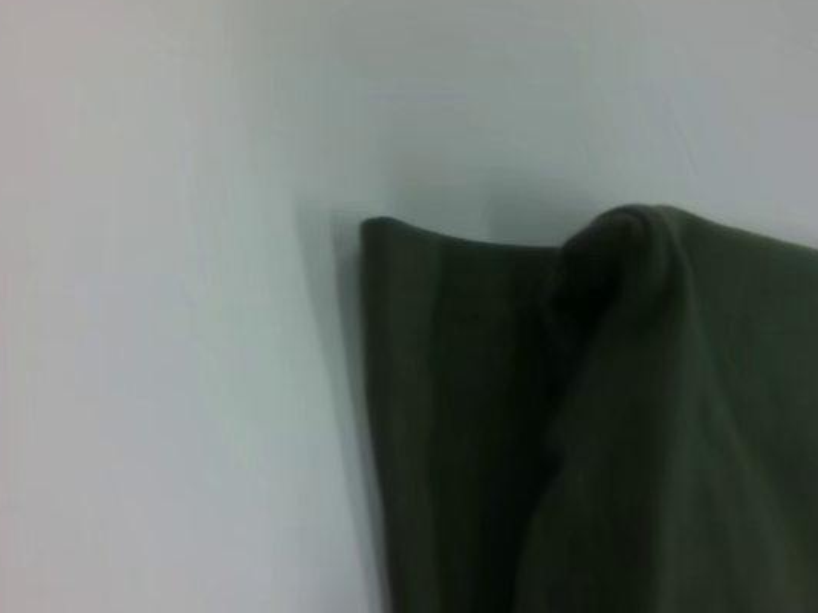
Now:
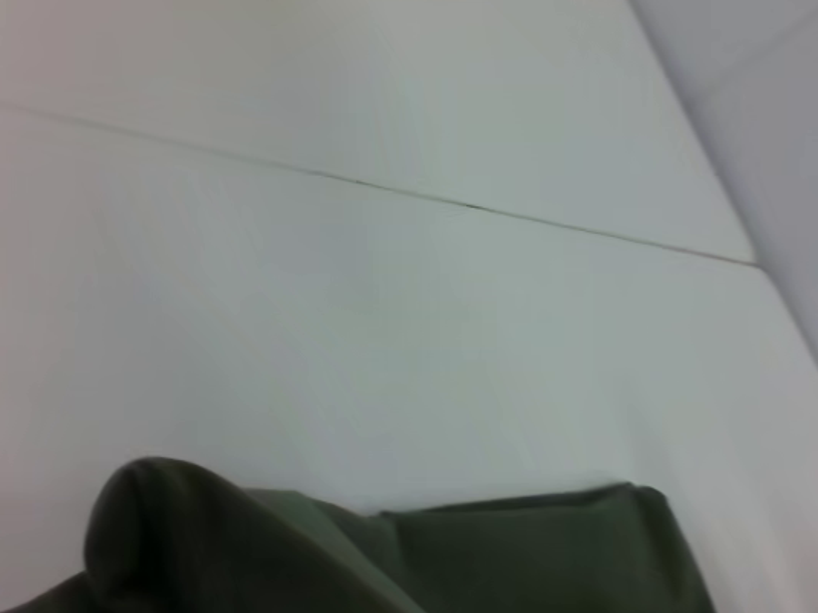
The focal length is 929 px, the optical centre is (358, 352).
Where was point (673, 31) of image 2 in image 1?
out of view
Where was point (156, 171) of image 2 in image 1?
out of view
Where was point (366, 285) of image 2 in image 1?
out of view
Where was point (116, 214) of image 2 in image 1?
out of view
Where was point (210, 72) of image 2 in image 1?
out of view
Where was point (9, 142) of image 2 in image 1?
out of view
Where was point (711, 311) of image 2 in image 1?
out of view
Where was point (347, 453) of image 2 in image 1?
out of view
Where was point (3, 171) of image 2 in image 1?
out of view
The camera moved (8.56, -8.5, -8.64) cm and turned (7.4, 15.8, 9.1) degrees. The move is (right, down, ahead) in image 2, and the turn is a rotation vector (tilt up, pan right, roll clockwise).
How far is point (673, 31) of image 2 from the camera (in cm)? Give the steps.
Same point in image 1: out of view, so can't triangulate
Depth ≈ 102.7 cm
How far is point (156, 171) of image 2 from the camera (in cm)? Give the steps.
Same point in image 1: out of view, so can't triangulate
Depth ≈ 46.8 cm
